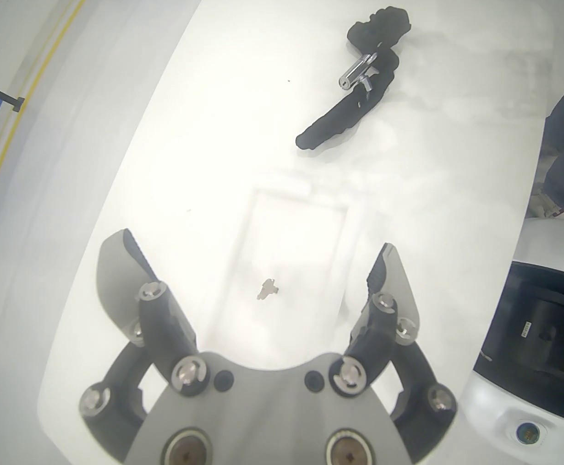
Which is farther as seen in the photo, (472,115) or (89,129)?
(89,129)

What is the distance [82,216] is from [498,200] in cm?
186.3

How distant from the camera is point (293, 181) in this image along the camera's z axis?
0.31 m

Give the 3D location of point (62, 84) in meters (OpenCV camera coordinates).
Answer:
(-1.817, -1.228, 1.569)

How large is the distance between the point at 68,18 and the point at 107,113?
1.59m

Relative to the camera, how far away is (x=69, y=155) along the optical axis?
1.42 metres

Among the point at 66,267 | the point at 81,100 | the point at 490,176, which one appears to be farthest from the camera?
the point at 81,100

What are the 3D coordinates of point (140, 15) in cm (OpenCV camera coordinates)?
(-104.3, -160.5, 141.9)

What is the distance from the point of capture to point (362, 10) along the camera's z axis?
0.32 metres

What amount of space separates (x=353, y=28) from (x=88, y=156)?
5.830 ft

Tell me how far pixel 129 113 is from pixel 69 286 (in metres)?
1.16

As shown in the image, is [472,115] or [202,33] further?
[202,33]

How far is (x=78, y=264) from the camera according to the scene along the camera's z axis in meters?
1.26

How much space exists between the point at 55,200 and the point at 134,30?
1.35 metres

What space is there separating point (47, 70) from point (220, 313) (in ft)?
9.72

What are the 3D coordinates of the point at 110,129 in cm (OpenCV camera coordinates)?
(-112.3, -67.4, 132.8)

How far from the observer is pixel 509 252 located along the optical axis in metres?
0.24

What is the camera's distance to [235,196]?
1.068ft

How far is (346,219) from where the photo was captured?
0.930 feet

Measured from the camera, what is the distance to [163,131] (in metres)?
0.37

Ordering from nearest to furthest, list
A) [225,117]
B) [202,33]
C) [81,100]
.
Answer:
[225,117] < [202,33] < [81,100]

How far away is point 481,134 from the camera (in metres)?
0.26

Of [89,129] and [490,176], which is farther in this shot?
[89,129]
